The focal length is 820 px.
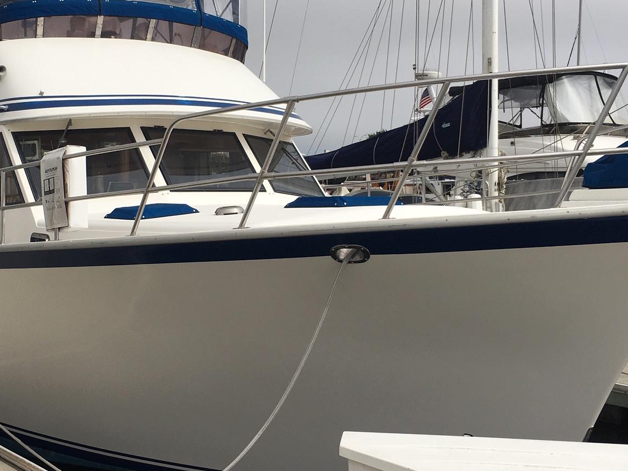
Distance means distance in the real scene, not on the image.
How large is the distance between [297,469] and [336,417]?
47 centimetres

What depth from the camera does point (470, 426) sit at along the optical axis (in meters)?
4.53

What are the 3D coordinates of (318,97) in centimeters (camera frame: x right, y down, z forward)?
(2, -73, 431)

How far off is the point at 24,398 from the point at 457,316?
3251 mm

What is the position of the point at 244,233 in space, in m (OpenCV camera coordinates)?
(-0.37, -0.01, 4.36)

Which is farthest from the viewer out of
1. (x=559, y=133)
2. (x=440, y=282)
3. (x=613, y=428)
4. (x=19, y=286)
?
(x=559, y=133)

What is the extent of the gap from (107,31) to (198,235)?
10.4 ft

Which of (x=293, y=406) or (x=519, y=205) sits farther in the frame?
(x=519, y=205)

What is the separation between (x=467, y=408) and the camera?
449cm

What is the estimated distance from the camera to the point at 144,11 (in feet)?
22.8

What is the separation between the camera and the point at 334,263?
14.0 ft

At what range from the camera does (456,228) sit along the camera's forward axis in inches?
161

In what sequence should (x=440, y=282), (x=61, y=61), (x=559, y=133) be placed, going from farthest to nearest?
(x=559, y=133) > (x=61, y=61) > (x=440, y=282)

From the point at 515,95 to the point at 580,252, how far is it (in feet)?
28.5

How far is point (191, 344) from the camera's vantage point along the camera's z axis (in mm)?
4771

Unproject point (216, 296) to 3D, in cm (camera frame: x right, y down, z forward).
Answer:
(-55, 34, 459)

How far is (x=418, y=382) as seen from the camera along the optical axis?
4482 millimetres

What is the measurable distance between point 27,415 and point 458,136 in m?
5.05

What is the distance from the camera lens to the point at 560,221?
400 centimetres

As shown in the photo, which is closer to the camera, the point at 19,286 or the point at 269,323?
the point at 269,323

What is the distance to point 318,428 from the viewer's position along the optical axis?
477 cm

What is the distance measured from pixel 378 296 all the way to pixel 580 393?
117 centimetres

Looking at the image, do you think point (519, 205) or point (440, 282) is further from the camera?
point (519, 205)
